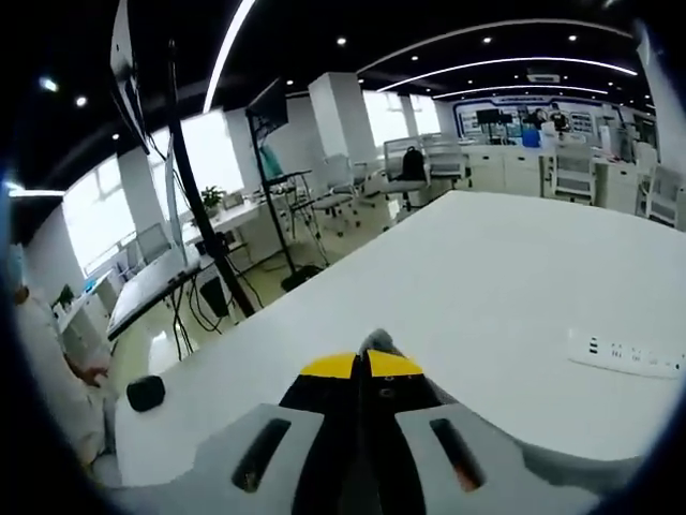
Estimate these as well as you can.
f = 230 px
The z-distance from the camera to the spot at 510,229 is 42.8 centimetres.
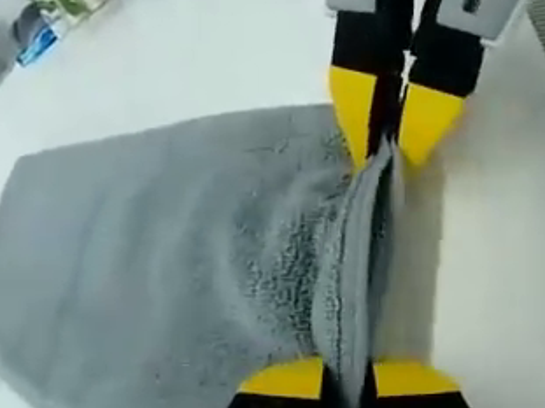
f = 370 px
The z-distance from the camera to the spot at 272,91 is 22.3 centimetres.
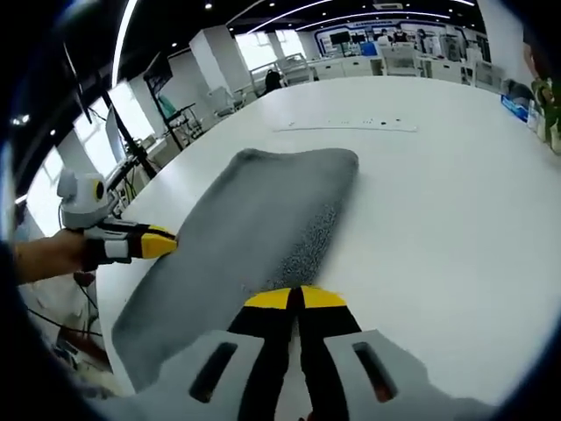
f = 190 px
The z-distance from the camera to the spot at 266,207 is 18.2 centimetres.
